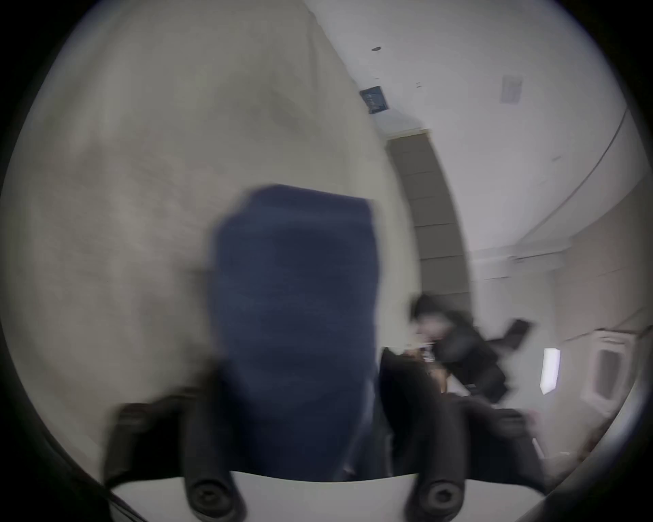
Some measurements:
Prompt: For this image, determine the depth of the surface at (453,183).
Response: 149.5 cm.

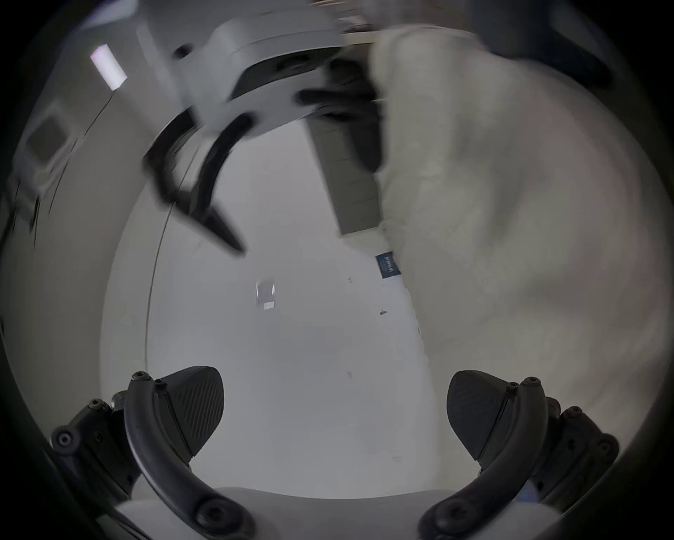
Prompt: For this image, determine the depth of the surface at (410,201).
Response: 70.5 cm.

